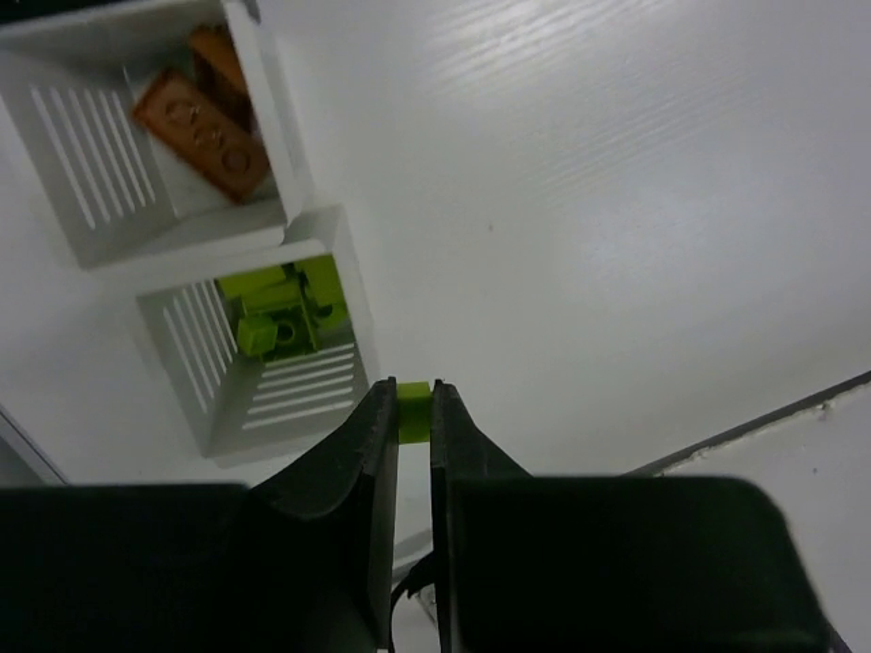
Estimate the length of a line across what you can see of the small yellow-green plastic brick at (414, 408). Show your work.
Actual size ≈ 1.6 cm
Edges: (414, 382), (414, 442)
Size in the image = 442 − 382 = 60 px
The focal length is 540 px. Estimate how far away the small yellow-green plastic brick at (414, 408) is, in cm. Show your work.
Distance from the camera = focal length × actual size / size in the image = 540 × 1.6 / 60 = 14.4 cm
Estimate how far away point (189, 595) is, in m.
0.030
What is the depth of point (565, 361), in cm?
34.2
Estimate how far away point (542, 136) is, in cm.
28.8
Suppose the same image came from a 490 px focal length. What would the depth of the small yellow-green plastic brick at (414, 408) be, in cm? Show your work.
Distance from the camera = focal length × actual size / size in the image = 490 × 1.6 / 60 = 13.1 cm
